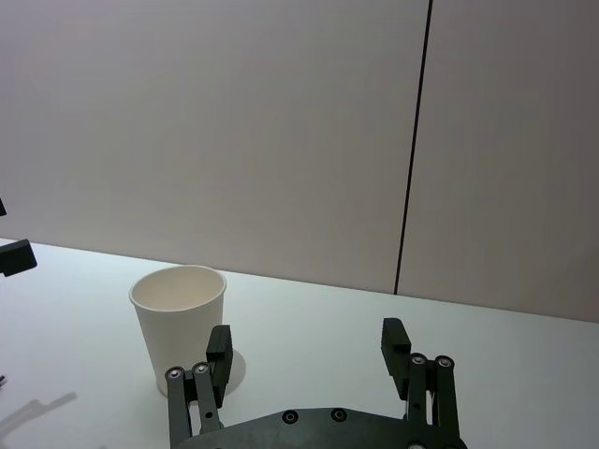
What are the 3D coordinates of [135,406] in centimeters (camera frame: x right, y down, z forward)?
(-16.2, 18.2, 36.5)

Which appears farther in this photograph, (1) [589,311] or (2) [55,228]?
(2) [55,228]

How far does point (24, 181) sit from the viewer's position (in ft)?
2.241

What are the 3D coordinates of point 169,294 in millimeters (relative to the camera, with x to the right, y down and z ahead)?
(-135, 74, 389)

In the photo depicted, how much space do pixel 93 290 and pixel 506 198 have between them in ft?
1.977

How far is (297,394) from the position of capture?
37.9 centimetres

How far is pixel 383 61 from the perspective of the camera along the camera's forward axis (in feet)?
1.493

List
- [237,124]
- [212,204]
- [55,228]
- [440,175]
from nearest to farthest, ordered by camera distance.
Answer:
[440,175], [237,124], [212,204], [55,228]

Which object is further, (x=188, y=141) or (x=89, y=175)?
(x=89, y=175)

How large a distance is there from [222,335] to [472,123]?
1.381 feet

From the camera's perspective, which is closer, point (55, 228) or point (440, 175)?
point (440, 175)

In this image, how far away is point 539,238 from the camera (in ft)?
1.544

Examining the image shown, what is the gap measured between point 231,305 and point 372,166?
279 millimetres

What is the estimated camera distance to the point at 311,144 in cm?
51.8

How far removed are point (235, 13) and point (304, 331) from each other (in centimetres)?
42.7

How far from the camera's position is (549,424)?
13.71 inches

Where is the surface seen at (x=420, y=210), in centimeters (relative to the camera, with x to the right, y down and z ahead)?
(16.9, -2.0, 50.5)

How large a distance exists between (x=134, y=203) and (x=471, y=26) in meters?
0.561

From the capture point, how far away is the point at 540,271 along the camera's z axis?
0.485 m

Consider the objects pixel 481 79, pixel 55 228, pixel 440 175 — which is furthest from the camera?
pixel 55 228

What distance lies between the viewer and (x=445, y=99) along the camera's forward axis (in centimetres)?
44.9

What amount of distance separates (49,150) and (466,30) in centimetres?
67.5

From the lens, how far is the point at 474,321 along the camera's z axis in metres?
0.494
